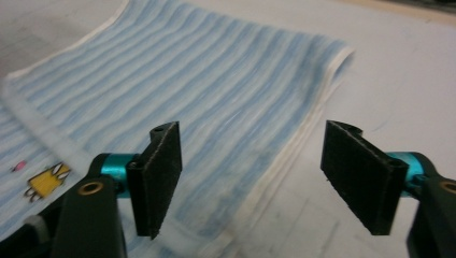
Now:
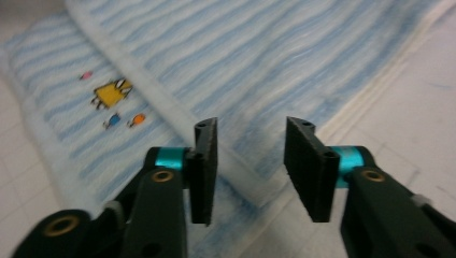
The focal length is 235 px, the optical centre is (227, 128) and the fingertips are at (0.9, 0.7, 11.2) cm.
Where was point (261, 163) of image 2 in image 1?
[204, 227]
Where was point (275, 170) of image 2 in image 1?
[220, 232]
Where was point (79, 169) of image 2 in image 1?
out of view
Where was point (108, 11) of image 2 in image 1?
[45, 94]
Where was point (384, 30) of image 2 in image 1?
[303, 81]
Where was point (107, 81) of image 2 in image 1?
[42, 168]
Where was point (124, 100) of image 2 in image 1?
[61, 186]
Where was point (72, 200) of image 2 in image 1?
out of view
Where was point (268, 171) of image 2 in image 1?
[213, 232]
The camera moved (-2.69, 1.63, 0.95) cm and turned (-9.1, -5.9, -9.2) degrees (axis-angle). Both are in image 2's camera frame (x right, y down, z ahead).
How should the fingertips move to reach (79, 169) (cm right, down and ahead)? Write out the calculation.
Match in image 1: out of view, so can't triangulate
Depth by eye: about 13.5 cm
Right of the camera = (x - centre x) * depth / focal length = (79 - 227) * 13.5 / 235 = -8.5 cm
Down from the camera = (y - centre y) * depth / focal length = (169 - 128) * 13.5 / 235 = 2.4 cm
Offset = (right, down, depth) - fingertips = (-8.5, 2.4, 13.5) - (0.9, 0.7, 11.2) = (-9.4, 1.7, 2.3) cm
If I closed now, would that point be between the fingertips? no
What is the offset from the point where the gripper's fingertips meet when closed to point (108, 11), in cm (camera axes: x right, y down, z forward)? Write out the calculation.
Match in image 1: (45, 94)
Lens distortion: small
Corrected for the turn = (45, 94) rotated by (9.1, 5.9, 9.2) degrees = (84, 32)
Shift in x = 84 - 108 = -24 px
Pixels from centre = 84 - 227 = -143 px
Depth = (focal length * move right - pixels from centre * move ahead) / shift = (235 * (-2.69) - (-143) * 0.95) / (-24) = (-632.15 - (-135.85)) / (-24) = -496.3 / (-24) = 20.7 cm
Right of the camera: about -10.7 cm
Down from the camera: about -10.5 cm
Offset = (right, down, depth) - fingertips = (-10.7, -10.5, 20.7) - (0.9, 0.7, 11.2) = (-11.6, -11.2, 9.5) cm
If I closed now, would that point be between the fingertips? no
